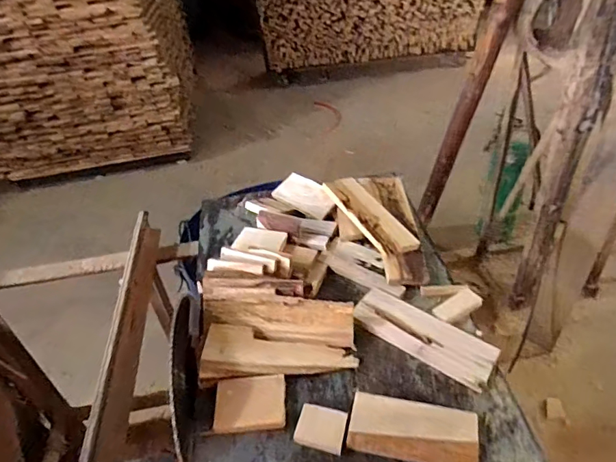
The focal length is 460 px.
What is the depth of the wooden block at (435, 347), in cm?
65.6
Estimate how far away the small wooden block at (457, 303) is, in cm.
68.8
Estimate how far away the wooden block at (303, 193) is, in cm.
90.2
